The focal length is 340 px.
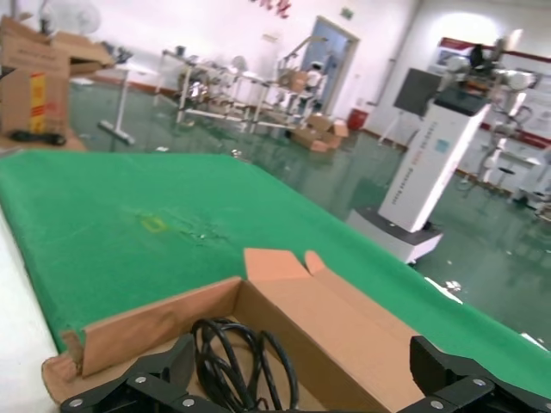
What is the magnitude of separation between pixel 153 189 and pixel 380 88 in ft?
23.804

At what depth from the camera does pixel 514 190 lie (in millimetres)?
5493

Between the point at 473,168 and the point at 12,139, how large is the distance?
568.3cm

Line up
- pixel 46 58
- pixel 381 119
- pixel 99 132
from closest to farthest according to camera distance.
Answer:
1. pixel 46 58
2. pixel 99 132
3. pixel 381 119

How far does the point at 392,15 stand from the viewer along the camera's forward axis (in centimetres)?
628.5

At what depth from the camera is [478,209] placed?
4576 millimetres

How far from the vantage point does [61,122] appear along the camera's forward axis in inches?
57.23

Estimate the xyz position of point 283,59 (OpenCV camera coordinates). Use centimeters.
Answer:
(10.2, -241.6, 545.7)

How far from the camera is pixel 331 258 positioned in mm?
625

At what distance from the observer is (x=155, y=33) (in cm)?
435.1

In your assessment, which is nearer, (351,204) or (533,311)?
(533,311)

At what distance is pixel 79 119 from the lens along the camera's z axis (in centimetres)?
337.5

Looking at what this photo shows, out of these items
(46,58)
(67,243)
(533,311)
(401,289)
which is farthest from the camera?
(533,311)

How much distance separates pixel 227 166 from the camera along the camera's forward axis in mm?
879

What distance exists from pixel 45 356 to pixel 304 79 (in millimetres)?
4972

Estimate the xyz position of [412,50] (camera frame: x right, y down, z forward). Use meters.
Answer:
(2.638, -3.084, 6.516)

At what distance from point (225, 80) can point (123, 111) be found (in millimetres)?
1549

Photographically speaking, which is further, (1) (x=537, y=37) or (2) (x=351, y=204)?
(1) (x=537, y=37)

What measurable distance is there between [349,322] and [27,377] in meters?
0.347

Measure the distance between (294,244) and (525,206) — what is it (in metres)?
6.209

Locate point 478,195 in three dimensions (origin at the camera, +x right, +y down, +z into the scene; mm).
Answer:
(3170, -201, 5283)

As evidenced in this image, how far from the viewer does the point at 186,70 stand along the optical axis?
14.885ft

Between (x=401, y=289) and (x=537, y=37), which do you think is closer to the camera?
(x=401, y=289)
